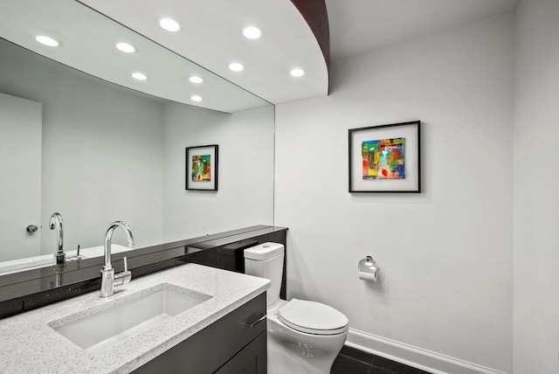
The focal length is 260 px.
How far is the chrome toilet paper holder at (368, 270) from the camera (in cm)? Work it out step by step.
Opposite edges: (368, 255), (368, 281)
True span ~ 20.4 cm
Apparent span = 281 - 255 = 26 px
Distance = focal length * true span / apparent span = 260 * 20.4 / 26 = 204.0 cm
